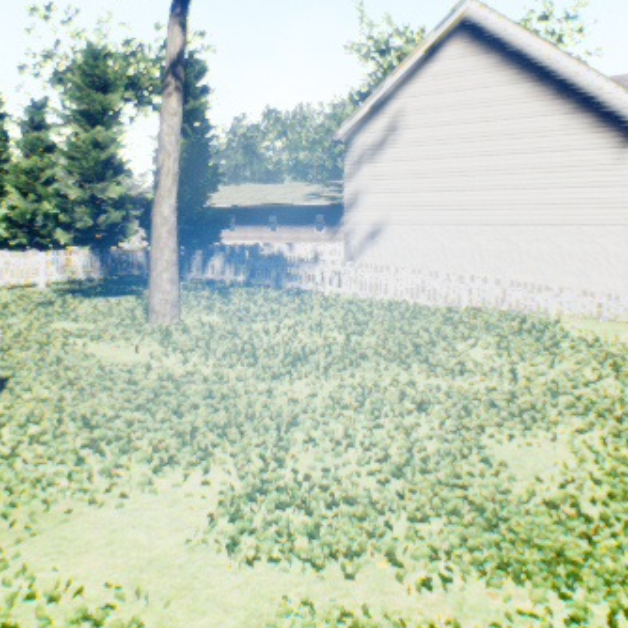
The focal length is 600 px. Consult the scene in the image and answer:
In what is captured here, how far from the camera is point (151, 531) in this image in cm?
576

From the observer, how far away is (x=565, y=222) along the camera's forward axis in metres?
19.1

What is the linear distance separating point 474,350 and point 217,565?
8866mm

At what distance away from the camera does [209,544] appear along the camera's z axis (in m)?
5.63

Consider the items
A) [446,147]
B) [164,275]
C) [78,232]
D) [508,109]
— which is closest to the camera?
[164,275]

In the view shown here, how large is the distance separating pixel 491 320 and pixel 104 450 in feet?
39.4

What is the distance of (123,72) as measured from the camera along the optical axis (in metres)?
50.2

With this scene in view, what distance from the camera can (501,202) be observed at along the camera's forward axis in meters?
20.0

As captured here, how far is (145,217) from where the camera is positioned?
32.4 m

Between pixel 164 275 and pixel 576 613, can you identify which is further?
pixel 164 275

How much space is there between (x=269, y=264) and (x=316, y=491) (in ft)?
59.4

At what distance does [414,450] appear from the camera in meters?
7.94

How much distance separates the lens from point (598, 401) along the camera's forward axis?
10.2 metres

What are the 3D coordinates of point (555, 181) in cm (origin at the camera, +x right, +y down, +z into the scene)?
(766, -430, 1902)

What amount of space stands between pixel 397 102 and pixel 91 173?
2075 centimetres

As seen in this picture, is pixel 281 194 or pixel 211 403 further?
pixel 281 194

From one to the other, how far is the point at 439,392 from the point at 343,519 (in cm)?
447

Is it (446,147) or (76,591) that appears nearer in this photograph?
(76,591)

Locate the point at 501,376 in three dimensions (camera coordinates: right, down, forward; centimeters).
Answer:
(331, 102, 1125)

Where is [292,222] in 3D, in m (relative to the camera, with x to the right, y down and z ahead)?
(-1.96, -8.29, 52.62)

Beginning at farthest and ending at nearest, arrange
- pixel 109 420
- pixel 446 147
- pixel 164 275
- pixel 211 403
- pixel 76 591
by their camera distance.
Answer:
pixel 446 147, pixel 164 275, pixel 211 403, pixel 109 420, pixel 76 591

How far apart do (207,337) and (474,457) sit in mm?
7400

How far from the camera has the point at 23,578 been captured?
496 centimetres
